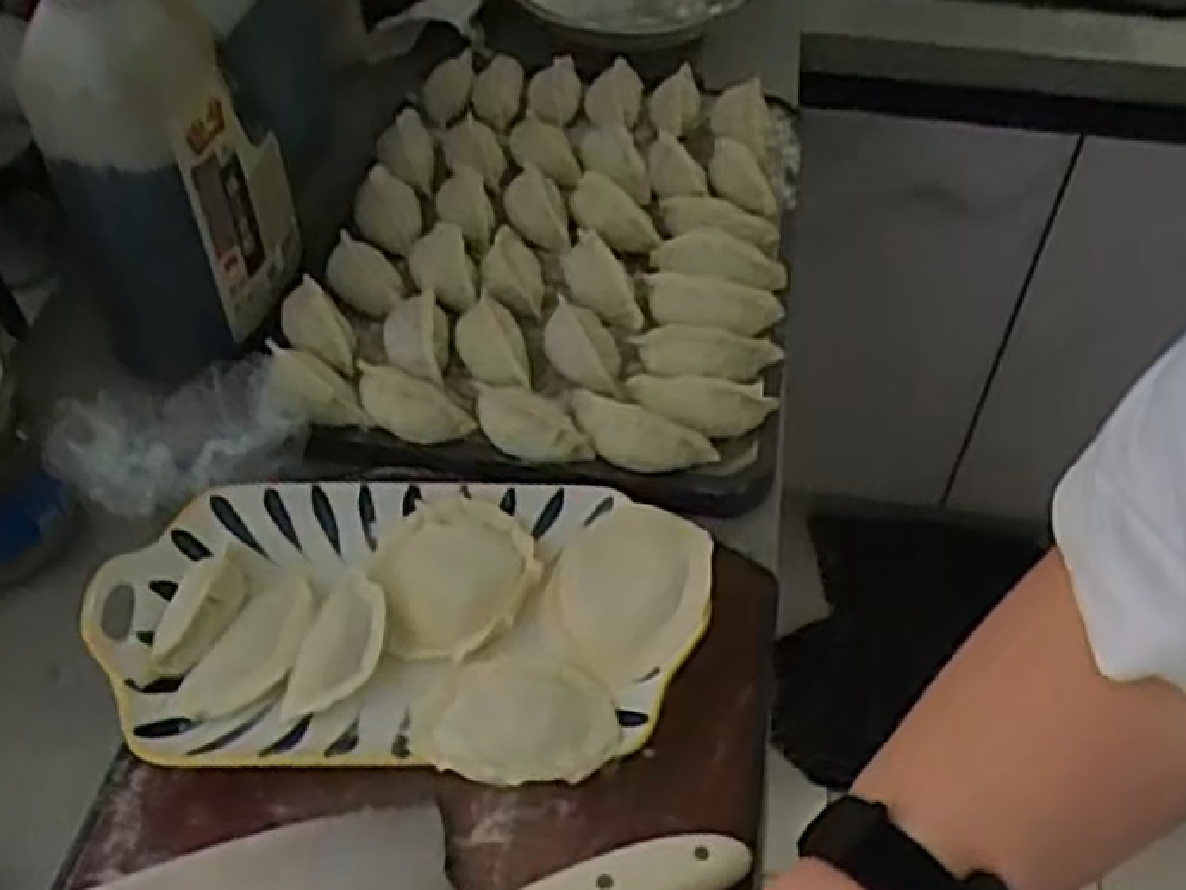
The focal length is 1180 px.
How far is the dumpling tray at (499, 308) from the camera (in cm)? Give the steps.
Opposite edges: (280, 308), (785, 308)
Real span ≈ 32.5 cm
Apparent span = 785 − 280 = 505 px
Depth = focal length × real span ÷ apparent span = 1180 × 32.5 ÷ 505 = 75.9 cm
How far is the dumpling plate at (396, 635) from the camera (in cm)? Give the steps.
Opposite edges: (81, 635), (703, 635)
Real span ≈ 30.1 cm
Apparent span = 703 − 81 = 622 px
Depth = focal length × real span ÷ apparent span = 1180 × 30.1 ÷ 622 = 57.1 cm
